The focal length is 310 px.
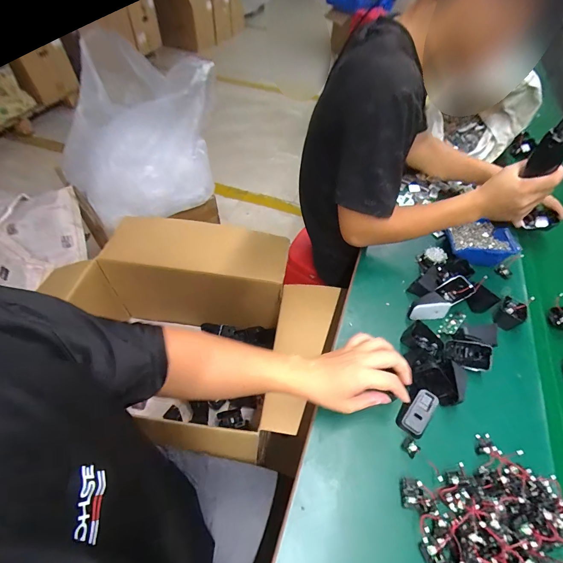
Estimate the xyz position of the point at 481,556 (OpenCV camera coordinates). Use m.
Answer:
(0.235, 0.324, 0.362)

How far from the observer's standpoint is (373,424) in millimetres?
476

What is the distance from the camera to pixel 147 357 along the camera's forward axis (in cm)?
36.0

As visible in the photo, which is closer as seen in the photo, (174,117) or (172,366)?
(172,366)

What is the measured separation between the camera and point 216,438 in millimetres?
575

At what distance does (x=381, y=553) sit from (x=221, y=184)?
62.73 inches

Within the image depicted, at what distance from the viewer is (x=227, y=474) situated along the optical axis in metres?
0.55

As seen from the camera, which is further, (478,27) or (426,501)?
(478,27)

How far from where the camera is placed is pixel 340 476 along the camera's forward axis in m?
0.44

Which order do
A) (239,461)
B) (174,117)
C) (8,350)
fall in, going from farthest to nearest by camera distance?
(174,117), (239,461), (8,350)

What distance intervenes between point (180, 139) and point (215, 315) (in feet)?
1.48

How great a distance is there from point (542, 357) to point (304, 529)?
490 mm

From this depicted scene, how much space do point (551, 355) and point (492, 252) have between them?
213 millimetres

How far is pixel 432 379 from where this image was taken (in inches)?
19.68

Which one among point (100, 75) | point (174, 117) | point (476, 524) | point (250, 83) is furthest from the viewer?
point (250, 83)

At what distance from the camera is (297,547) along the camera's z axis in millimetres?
392

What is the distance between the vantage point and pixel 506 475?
16.53 inches

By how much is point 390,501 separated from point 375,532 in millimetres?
42

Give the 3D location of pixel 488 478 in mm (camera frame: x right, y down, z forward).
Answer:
(284, 269, 422)

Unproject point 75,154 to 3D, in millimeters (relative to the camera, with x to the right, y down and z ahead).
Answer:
(-580, -356, 867)

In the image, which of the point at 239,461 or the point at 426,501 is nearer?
the point at 426,501

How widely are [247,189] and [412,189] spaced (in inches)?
43.83

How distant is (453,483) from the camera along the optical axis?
42.1cm
